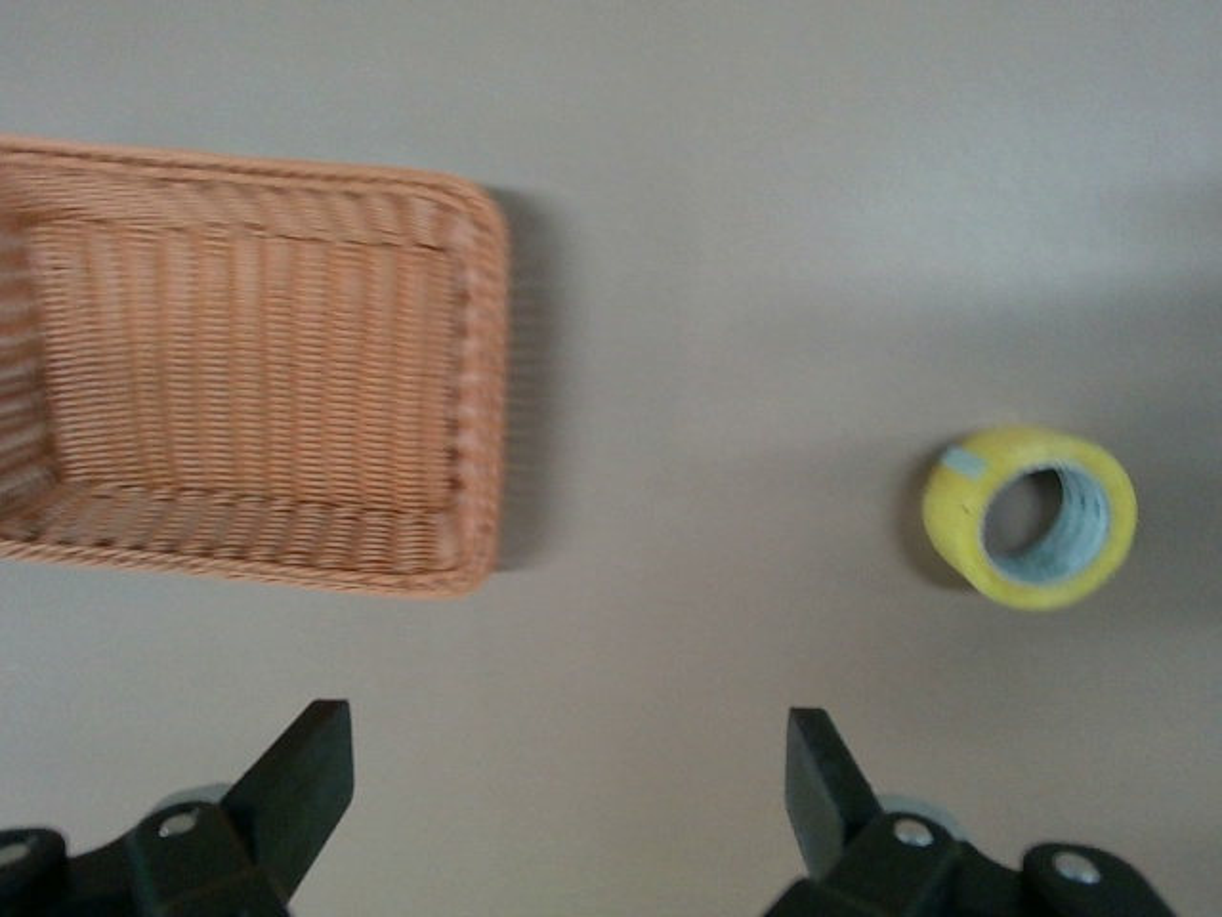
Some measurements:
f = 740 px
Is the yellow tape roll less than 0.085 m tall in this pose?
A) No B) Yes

B

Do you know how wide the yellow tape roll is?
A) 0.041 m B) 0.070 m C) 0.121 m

C

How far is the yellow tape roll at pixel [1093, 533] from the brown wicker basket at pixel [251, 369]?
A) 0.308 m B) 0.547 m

B

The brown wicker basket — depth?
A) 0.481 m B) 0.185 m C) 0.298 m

A

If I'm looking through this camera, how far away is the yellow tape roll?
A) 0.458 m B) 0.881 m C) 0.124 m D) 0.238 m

A

